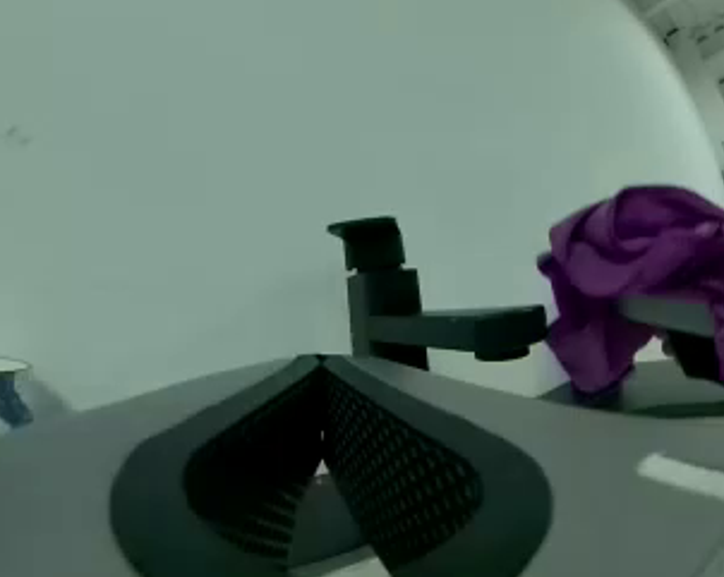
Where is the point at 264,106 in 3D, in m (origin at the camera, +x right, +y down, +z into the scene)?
(-0.088, -0.163, 0.290)

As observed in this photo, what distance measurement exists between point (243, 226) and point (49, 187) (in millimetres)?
150

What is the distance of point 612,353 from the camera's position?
0.215m

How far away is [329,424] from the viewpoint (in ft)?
0.383

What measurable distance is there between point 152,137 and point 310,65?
0.183 meters

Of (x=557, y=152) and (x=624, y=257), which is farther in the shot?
(x=557, y=152)

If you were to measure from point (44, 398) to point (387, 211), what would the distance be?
321 millimetres

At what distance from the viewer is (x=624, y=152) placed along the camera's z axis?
0.783m

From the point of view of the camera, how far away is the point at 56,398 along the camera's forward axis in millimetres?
198

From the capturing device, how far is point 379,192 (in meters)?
0.350

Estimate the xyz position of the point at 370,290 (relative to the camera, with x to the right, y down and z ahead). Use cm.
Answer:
(0.6, 0.2, 24.7)

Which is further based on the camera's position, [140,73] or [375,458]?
[140,73]

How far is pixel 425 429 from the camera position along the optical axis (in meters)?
0.080

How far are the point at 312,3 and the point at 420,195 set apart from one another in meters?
0.261

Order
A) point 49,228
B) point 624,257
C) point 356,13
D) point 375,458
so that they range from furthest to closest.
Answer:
1. point 356,13
2. point 49,228
3. point 624,257
4. point 375,458

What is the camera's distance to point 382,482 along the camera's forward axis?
9.6cm

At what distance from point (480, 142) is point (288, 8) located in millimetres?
302

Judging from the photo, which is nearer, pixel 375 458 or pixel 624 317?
pixel 375 458

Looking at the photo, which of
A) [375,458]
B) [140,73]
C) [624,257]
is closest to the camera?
[375,458]

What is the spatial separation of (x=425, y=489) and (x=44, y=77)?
34.6 centimetres

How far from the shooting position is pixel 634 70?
109.9cm

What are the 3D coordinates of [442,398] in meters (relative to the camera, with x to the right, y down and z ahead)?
(0.020, 0.028, 0.095)

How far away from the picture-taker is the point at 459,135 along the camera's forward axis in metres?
0.427
